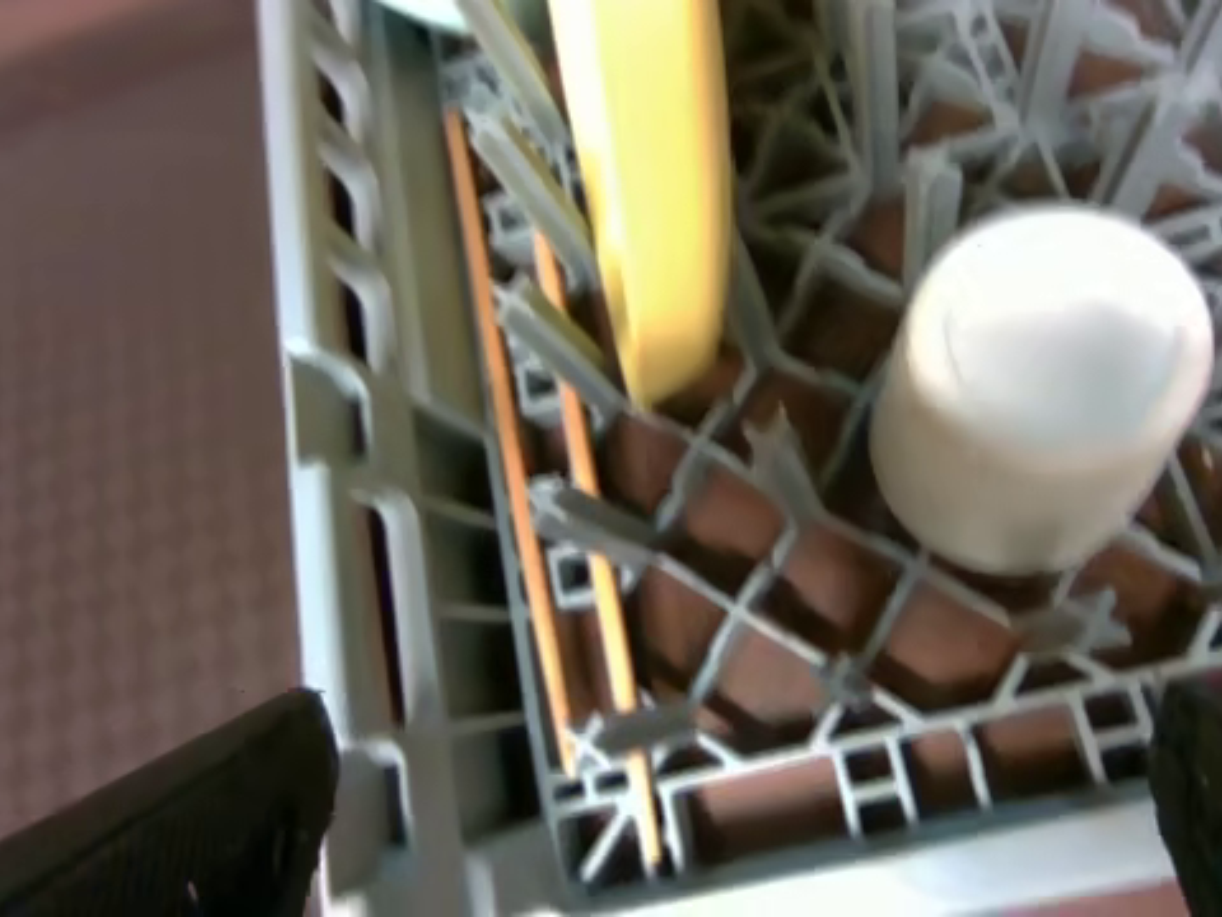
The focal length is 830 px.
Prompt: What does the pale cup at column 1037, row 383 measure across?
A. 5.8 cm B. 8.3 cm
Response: A

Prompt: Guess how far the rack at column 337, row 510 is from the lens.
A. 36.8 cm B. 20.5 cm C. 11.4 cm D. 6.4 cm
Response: B

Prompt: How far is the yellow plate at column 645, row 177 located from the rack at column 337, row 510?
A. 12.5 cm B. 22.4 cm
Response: A

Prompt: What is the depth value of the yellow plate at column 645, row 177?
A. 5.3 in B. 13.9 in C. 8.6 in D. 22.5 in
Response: A

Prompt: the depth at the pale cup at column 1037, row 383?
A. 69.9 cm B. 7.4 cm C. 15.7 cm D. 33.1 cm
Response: C

